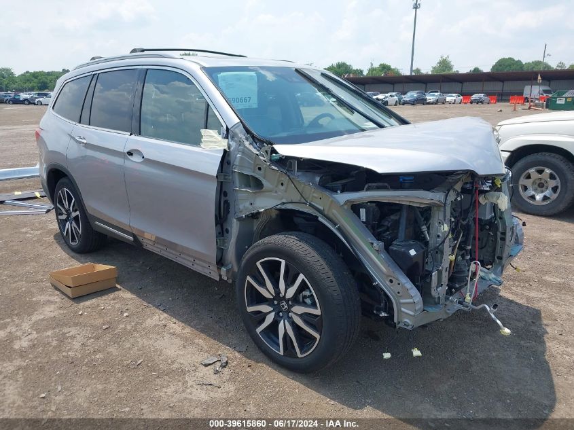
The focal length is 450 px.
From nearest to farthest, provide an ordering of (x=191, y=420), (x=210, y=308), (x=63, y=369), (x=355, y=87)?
(x=191, y=420), (x=63, y=369), (x=210, y=308), (x=355, y=87)

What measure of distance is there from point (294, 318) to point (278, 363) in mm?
365

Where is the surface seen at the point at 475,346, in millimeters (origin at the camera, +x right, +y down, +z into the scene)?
(1373, 957, 3297)

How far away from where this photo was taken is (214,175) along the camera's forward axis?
312cm

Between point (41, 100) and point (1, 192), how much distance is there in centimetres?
5236

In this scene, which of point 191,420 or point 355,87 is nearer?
point 191,420

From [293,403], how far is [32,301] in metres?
2.67

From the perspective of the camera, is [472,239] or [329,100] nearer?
[472,239]

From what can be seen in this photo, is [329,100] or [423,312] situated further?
[329,100]

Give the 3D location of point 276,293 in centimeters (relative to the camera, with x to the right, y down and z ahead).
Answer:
(-7, 51, 296)

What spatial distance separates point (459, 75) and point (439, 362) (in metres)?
64.2

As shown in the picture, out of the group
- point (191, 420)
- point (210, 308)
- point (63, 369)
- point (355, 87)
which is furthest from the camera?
point (355, 87)

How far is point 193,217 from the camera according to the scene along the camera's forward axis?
3.36 metres

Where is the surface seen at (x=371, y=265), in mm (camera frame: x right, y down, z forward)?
(490, 290, 2605)

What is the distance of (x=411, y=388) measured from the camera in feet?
9.36

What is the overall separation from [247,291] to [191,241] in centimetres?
65

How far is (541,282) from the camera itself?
4.32 m

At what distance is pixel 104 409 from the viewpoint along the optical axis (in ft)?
8.80

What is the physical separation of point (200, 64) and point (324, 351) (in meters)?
2.34

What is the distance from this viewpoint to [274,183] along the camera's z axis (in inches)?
116

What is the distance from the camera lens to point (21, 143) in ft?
51.1

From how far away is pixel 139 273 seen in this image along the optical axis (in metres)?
4.65

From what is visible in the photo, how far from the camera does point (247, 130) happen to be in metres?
3.09
